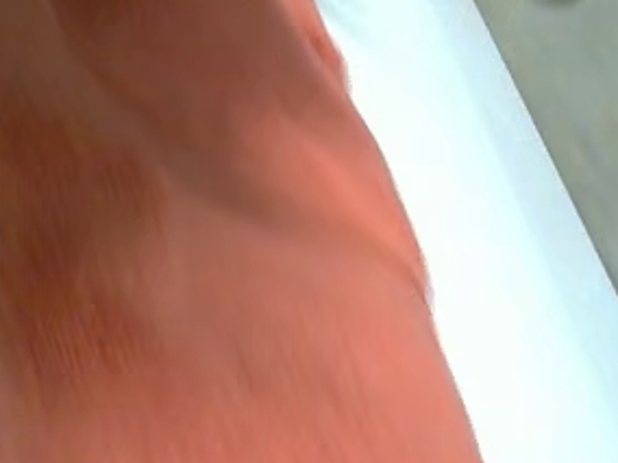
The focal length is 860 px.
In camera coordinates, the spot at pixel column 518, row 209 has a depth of 23 in.
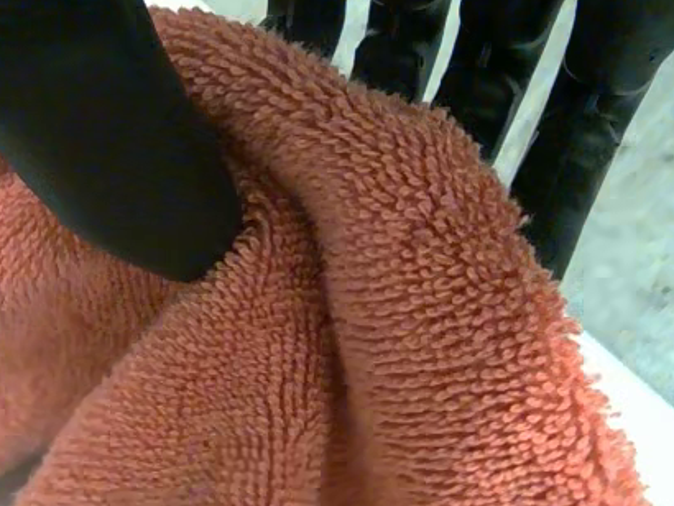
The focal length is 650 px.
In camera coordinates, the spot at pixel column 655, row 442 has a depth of 21 in.
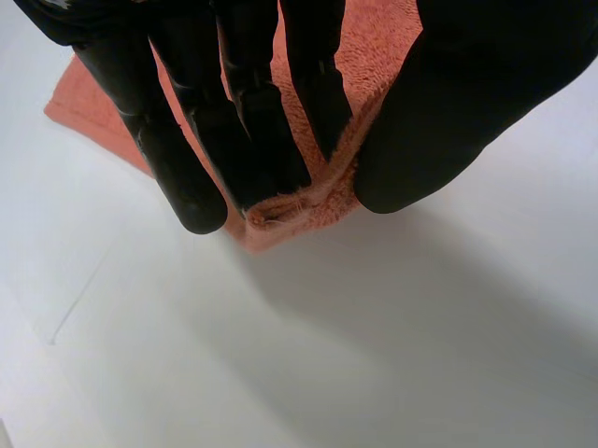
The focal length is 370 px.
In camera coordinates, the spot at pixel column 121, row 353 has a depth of 11 in.
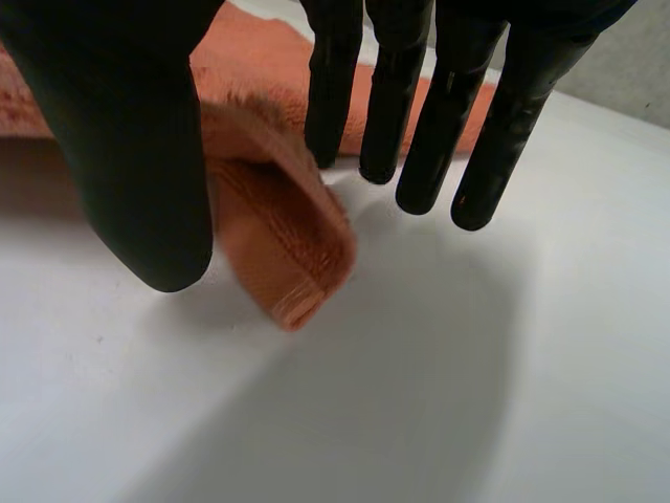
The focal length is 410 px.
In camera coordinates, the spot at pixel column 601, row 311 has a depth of 9 in.
